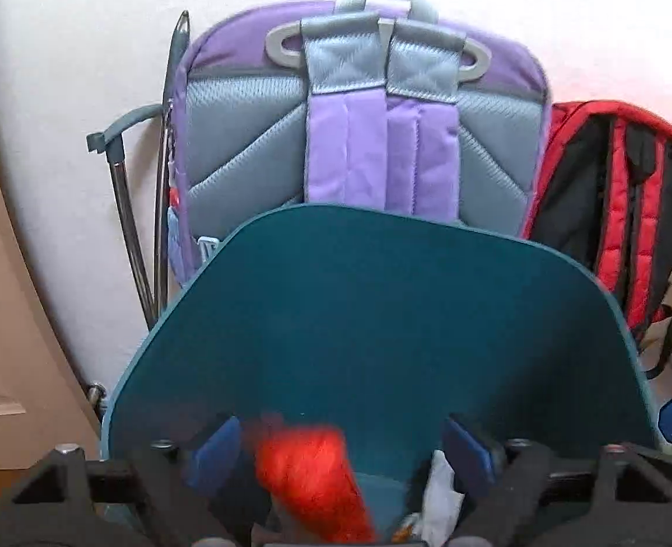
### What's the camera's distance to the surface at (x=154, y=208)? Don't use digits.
five hundred twenty-two millimetres

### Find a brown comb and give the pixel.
brown comb not visible

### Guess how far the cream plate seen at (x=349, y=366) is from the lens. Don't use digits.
not in frame

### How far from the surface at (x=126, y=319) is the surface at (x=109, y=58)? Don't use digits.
four hundred twenty millimetres

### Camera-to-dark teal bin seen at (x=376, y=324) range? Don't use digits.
three hundred fifteen millimetres

